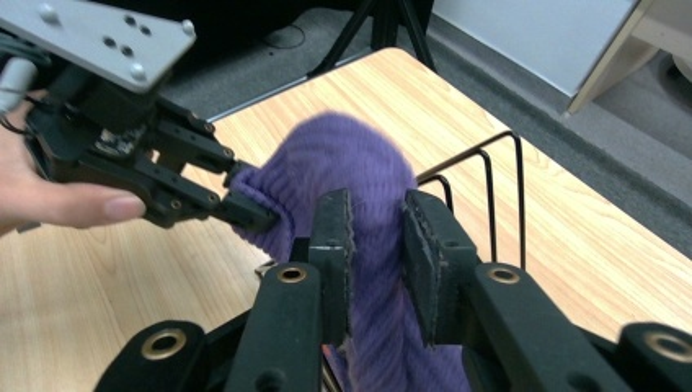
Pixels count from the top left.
- depth from camera for the spot at (454, 75)
Round it.
- Approx. 1.5 m.
- The spot at (162, 221) vs the spot at (452, 67), which is nearer the lens?
- The spot at (162, 221).
- Hey, which is nearer the camera, the spot at (364, 239) or the spot at (616, 108)?
- The spot at (364, 239).
- How distant is the spot at (454, 75) from the spot at (271, 72)? Round it.
- Approx. 0.8 m.
- What's the distance from my viewpoint to the spot at (443, 18)? Round it.
- Approx. 1.6 m.
- What is the Euclidean distance between the spot at (452, 67) and the spot at (616, 108)? Round it.
- Approx. 0.6 m.
- depth of the spot at (271, 72)
Round it.
- Approx. 1.5 m.
- How far from the spot at (443, 18) is the spot at (162, 221)? Round it.
- Approx. 1.7 m.
